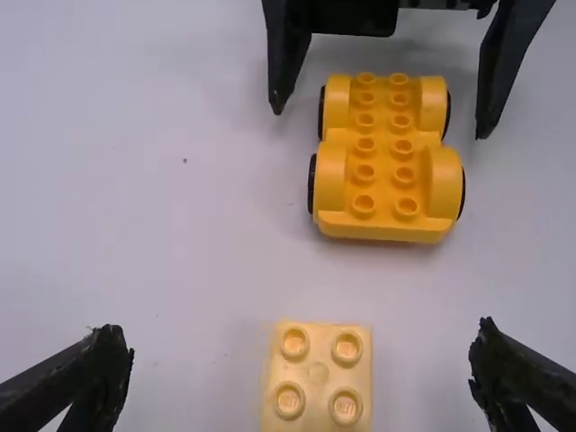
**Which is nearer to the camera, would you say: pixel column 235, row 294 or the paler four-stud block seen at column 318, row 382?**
paler four-stud block seen at column 318, row 382

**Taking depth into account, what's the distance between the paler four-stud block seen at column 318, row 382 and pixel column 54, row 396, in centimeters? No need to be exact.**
6

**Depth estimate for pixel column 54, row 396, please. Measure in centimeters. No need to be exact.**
7

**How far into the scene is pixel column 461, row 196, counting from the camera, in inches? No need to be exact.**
5

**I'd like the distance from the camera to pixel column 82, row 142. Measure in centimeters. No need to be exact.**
20

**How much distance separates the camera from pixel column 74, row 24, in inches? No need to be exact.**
11

